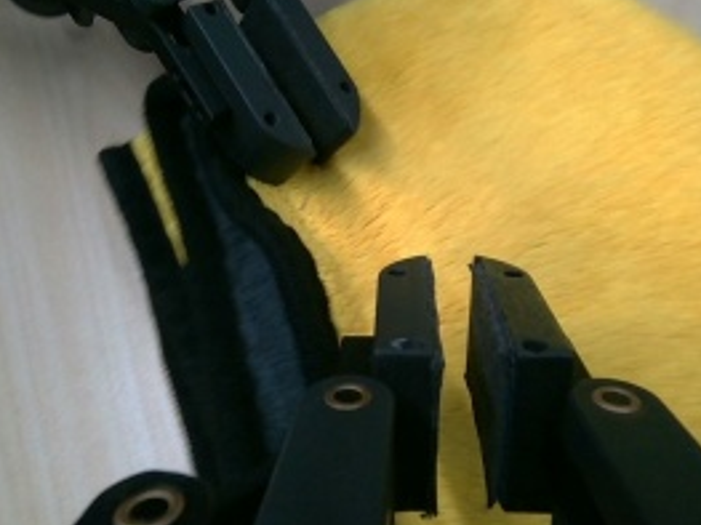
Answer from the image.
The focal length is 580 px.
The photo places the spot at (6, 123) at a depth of 0.214 m.
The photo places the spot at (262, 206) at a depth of 0.163 m.
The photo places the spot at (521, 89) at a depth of 0.165 m.
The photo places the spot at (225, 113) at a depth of 0.135 m.
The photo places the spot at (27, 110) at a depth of 0.216 m.
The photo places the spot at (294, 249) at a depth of 0.144 m.
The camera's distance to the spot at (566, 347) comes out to 0.071 m.
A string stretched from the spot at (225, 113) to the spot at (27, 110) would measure 0.121 m.
